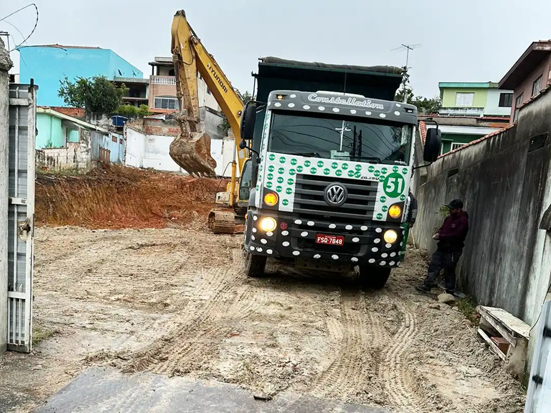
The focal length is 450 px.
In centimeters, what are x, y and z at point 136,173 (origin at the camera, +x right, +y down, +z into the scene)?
(-613, -144, 1960)

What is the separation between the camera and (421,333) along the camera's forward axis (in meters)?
5.38

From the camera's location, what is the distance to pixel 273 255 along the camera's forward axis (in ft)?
21.4

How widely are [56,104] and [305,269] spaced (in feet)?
136

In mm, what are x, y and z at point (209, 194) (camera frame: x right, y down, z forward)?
(-2723, -483, 18532)

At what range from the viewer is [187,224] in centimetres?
1430

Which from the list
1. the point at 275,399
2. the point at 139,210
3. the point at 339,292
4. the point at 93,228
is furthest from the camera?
the point at 139,210

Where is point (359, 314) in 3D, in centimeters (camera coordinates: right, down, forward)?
(112, 145, 604)

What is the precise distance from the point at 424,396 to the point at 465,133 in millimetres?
20132

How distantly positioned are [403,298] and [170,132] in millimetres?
24661

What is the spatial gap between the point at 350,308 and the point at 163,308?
2.55 m

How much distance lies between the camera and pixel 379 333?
532 cm

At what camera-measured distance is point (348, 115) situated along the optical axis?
652 centimetres

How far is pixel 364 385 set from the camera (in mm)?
3898

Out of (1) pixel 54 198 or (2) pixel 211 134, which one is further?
(2) pixel 211 134

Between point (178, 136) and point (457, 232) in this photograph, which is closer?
point (457, 232)

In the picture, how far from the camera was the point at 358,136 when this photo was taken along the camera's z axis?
6.55 metres

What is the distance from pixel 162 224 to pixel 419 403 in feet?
37.6

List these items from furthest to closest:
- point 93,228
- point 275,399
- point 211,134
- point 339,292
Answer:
point 211,134 → point 93,228 → point 339,292 → point 275,399

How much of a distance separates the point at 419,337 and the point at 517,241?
161 centimetres

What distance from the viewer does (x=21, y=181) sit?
3716 millimetres

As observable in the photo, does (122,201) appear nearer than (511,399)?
No

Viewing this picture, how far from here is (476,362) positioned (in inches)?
179
